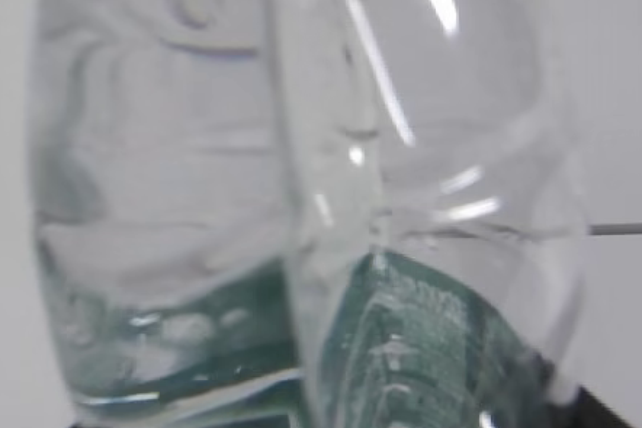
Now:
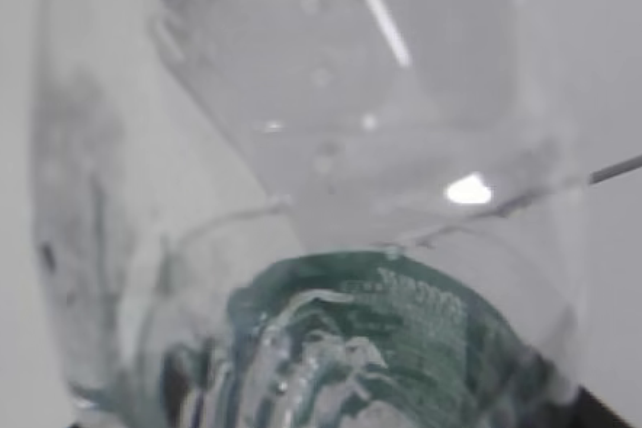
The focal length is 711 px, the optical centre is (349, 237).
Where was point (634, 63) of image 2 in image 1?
out of view
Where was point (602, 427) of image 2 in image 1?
on the gripper
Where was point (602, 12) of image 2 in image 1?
out of view
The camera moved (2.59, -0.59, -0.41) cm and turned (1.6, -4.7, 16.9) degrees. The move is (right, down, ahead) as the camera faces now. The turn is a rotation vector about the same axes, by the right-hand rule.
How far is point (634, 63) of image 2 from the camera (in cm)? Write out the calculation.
In image 1: out of view, so can't triangulate
Depth by eye ~ 25.5 cm
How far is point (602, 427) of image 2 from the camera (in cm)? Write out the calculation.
In image 1: it moves with the camera, so can't triangulate
Depth by eye ~ 9.2 cm
